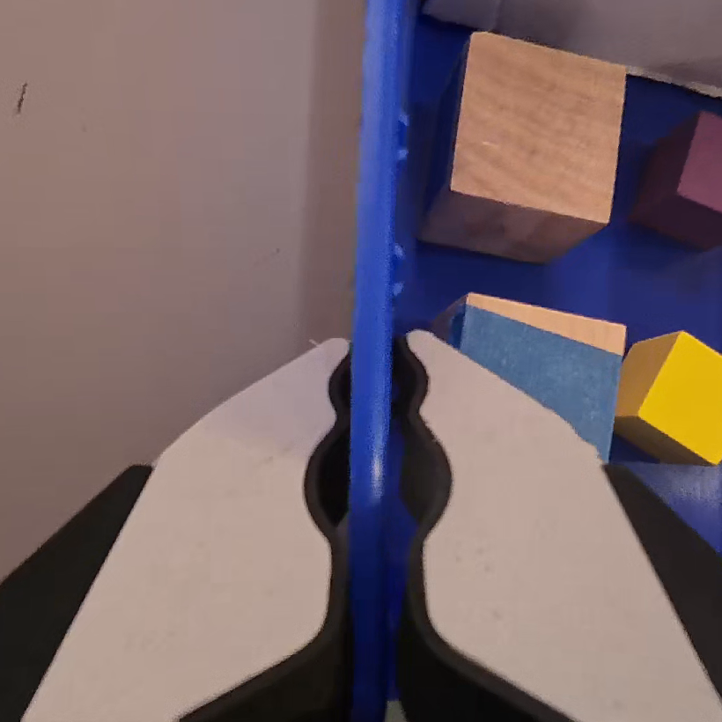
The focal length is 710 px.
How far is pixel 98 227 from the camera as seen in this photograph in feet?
0.629

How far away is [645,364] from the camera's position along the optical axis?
18.6cm

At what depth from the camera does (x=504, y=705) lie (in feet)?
0.207

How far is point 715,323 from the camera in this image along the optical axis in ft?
0.673

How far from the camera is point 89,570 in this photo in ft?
0.257

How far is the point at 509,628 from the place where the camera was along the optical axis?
0.070 metres

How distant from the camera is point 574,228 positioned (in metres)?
0.170

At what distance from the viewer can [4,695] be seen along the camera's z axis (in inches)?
2.57
